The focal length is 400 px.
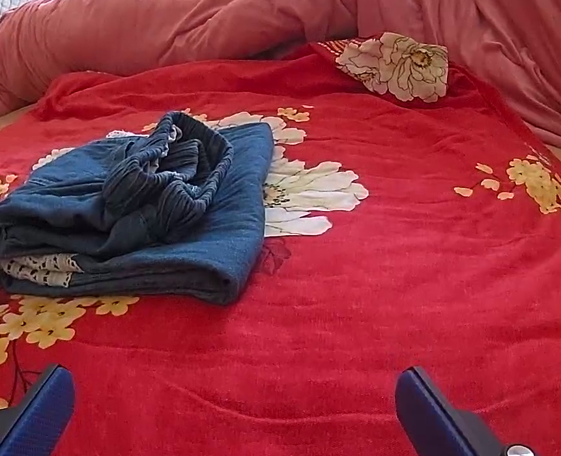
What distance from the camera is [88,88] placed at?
605mm

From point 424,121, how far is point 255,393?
0.374 meters

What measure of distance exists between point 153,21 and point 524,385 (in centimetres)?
72.6

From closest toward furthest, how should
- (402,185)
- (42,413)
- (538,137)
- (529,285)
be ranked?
(42,413), (529,285), (402,185), (538,137)

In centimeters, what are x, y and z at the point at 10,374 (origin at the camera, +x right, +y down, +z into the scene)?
(-13.4, 7.3, 15.4)

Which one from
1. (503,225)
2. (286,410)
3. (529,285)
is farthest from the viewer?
(503,225)

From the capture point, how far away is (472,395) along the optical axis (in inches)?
5.47

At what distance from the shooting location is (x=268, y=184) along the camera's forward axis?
0.326 m

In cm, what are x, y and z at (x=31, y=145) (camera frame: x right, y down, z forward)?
(-35.7, -12.7, 48.6)

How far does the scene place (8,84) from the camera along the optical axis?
71.6 cm

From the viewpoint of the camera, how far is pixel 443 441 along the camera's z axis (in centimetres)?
7.7

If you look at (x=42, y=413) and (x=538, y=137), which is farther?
(x=538, y=137)

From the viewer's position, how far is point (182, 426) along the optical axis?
13.8cm

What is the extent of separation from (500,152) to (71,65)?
0.752 meters

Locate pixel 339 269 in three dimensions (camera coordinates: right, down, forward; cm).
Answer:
(3.3, 2.3, 22.0)

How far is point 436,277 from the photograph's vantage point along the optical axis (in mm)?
208

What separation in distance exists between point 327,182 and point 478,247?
13.7 cm

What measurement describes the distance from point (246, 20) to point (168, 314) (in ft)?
1.776

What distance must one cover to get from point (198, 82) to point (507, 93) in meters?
0.460

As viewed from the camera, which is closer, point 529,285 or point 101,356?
point 101,356

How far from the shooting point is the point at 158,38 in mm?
617

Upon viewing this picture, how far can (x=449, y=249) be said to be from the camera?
0.233 metres

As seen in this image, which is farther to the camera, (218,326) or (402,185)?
(402,185)
